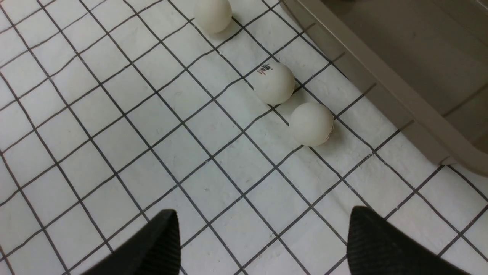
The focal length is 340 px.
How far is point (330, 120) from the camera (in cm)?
30.2
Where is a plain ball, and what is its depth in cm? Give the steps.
Pixel: (312, 117)
Endpoints: (301, 144), (320, 104)
Size in the image = √((320 - 301)² + (144 - 104)²) = 44 px
Physical size ≈ 3.9 cm
Distance = focal length · physical size / size in the image = 340 · 3.9 / 44 = 30.1 cm
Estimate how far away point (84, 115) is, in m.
0.357
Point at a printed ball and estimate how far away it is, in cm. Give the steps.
Pixel: (273, 84)
Endpoints: (273, 62), (273, 104)
Size in the image = 104 - 62 = 42 px
Physical size ≈ 3.9 cm
Distance = focal length · physical size / size in the image = 340 · 3.9 / 42 = 31.6 cm
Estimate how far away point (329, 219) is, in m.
0.300
